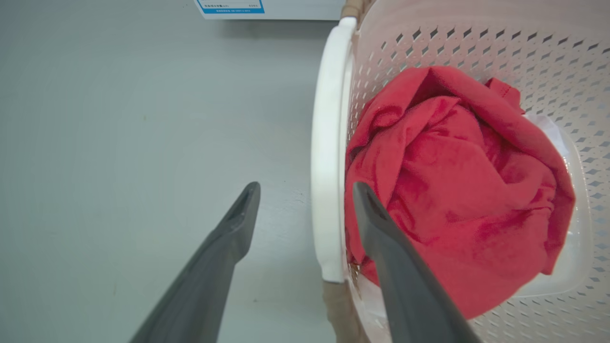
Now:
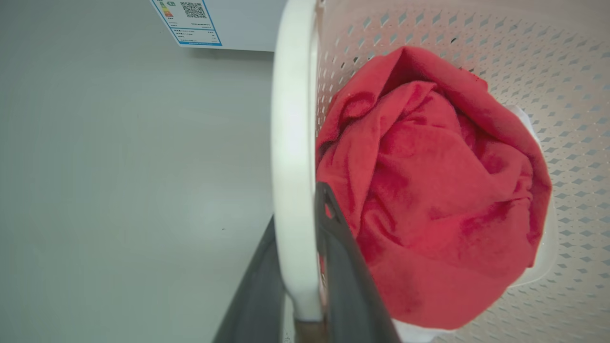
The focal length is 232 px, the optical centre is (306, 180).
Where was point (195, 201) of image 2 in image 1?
[256, 236]
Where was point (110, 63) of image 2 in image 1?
[191, 104]
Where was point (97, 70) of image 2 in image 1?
[180, 111]
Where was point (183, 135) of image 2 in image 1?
[249, 171]
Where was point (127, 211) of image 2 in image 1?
[197, 240]
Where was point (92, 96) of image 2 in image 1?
[175, 134]
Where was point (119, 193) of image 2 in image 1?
[192, 222]
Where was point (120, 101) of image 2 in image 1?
[197, 139]
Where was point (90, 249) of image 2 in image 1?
[164, 270]
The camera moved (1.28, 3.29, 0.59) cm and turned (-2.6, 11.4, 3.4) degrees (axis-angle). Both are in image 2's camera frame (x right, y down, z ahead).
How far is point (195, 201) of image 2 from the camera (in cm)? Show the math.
In image 1: (256, 236)
Lens distortion: small
Corrected for the turn = (256, 236) rotated by (2.6, -11.4, -3.4) degrees = (209, 233)
Parallax in y = 233 - 201 = 32 px
Pixels from centre = 233 - 180 = 53 px
Depth = (focal length · move down - pixels from centre · move ahead) / parallax = (232 · 3.29 - 53 · 0.59) / 32 = (763.28 - 31.27) / 32 = 732.01 / 32 = 22.9 cm
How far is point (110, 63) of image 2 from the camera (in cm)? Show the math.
In image 1: (191, 104)
Lens distortion: too large to triangulate
Depth by eye ≈ 25.0 cm
